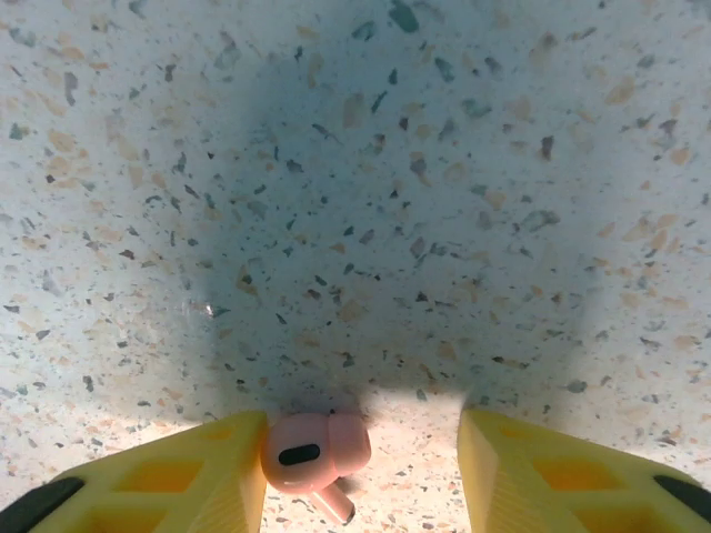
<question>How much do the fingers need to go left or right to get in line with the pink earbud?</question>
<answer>Left 0.010m.</answer>
